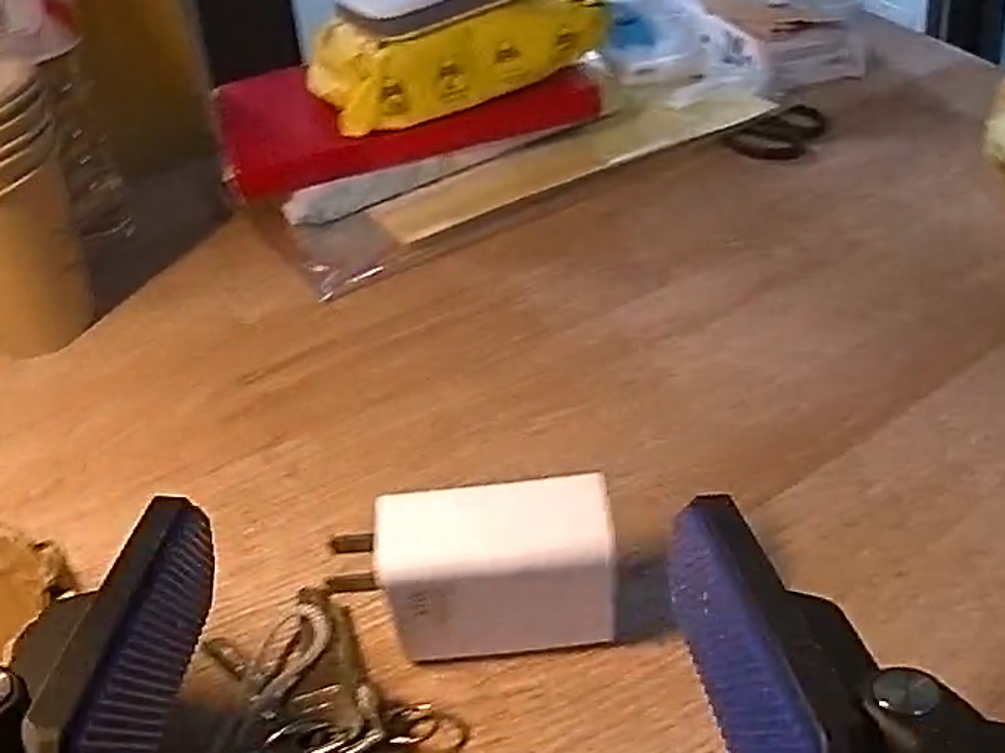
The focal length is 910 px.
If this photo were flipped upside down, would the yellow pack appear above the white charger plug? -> no
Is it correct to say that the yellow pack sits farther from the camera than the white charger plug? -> yes
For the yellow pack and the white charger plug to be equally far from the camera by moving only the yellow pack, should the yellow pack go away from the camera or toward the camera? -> toward the camera
